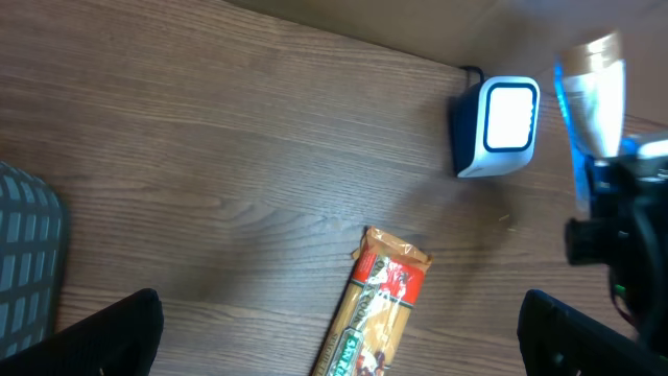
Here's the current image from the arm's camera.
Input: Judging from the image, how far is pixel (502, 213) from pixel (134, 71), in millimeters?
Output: Somewhere around 533 millimeters.
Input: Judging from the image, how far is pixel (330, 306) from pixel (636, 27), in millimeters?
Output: Somewhere around 486 millimeters.
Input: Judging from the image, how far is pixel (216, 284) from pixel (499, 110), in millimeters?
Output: Somewhere around 407 millimeters.
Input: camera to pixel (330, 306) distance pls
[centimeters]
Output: About 42.8 centimeters.
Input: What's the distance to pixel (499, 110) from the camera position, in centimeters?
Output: Approximately 42.1 centimeters.
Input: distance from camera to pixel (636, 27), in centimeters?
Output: 38.5 centimeters, roughly.
